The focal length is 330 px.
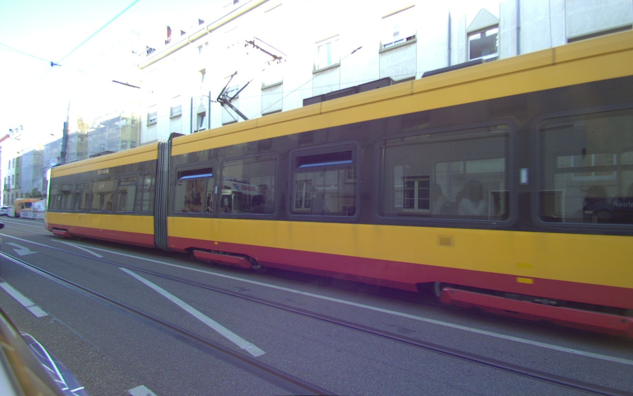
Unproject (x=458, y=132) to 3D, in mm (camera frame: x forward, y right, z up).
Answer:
(4308, 1926, 823)

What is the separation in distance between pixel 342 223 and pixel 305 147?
62.7 inches

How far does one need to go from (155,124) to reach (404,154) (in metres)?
29.7

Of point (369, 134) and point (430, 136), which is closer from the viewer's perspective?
point (430, 136)

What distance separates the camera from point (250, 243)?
671 cm

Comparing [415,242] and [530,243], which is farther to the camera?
[415,242]

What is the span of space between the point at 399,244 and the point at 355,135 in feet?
5.86

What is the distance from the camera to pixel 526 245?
12.3 ft

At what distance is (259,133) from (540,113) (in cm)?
474

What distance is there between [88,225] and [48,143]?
42053mm

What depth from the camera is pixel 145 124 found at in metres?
30.8

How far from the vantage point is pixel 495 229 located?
394cm

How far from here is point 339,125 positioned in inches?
217

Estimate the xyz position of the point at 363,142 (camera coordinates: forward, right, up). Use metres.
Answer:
(5.21, 0.82, 0.84)

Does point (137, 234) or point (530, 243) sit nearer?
point (530, 243)

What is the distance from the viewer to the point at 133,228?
10061 mm

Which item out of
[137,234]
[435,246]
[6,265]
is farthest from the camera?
[137,234]

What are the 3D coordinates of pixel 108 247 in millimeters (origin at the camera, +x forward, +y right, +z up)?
(12318, -7601, -1822)

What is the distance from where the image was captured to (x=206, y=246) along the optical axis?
7591 millimetres

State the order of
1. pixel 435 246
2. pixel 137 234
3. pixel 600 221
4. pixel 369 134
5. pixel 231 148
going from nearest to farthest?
pixel 600 221 < pixel 435 246 < pixel 369 134 < pixel 231 148 < pixel 137 234

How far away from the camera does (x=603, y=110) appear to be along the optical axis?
11.4 feet

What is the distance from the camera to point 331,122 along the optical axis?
5.59 meters

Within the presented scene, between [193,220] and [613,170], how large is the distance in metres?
7.58
